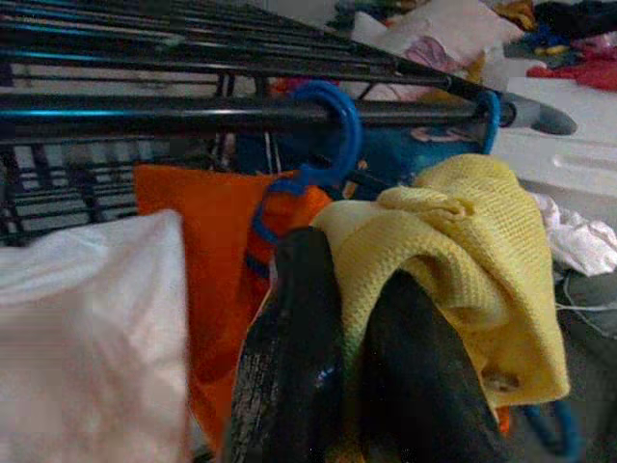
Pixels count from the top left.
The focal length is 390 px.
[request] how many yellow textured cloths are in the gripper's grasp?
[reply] just one
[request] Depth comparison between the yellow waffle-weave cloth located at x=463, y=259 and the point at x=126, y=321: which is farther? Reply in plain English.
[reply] The point at x=126, y=321 is deeper.
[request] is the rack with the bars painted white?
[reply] no, it's black
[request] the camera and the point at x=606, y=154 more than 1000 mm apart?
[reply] No
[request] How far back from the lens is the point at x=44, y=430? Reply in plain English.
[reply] The camera is 192 mm from the point at x=44, y=430.
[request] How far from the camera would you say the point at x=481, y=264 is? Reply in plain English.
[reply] Approximately 71 mm.
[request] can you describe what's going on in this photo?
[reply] a dark gripper is holding a yellow textured cloth next to a black rack with blue hooks on it. there's orange and white fabric hanging nearby, and piles of mixed-colour cloth are in the background.
